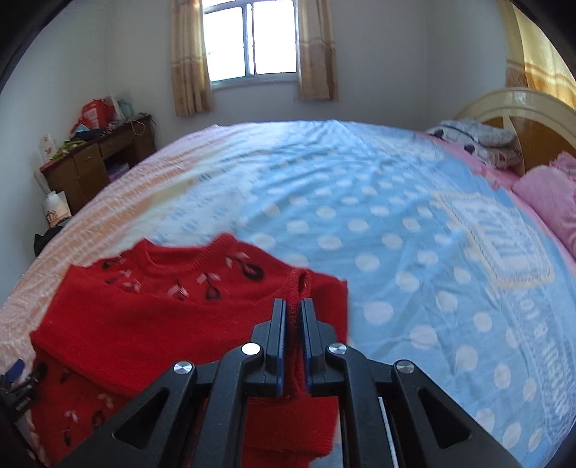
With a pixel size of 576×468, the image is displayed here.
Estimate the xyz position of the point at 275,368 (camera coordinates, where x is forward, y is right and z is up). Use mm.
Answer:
(70, -6, -42)

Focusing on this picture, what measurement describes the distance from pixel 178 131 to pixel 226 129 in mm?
1173

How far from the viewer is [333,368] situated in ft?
0.23

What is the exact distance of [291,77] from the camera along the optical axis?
149.9 cm

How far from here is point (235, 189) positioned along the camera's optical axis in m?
0.41

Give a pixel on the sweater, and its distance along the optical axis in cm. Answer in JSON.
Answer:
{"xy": [143, 317], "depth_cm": 18.1}

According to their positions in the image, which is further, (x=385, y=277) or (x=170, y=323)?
(x=385, y=277)

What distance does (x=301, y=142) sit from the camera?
0.69 metres

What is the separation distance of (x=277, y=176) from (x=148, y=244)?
28.4 centimetres

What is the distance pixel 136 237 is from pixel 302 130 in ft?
2.62

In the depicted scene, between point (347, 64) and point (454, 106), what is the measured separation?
918 mm

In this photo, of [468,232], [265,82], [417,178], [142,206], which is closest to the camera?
[468,232]

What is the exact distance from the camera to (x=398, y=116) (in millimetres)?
1564

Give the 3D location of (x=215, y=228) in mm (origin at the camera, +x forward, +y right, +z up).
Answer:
(318, -111, 29)

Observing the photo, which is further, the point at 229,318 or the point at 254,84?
the point at 254,84

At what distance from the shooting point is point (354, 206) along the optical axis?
0.35 metres

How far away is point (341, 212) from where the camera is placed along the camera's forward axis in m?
0.34

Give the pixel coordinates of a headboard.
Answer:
(525, 107)

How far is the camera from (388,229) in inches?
11.93

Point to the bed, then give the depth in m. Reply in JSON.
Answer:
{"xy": [396, 215], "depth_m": 0.328}
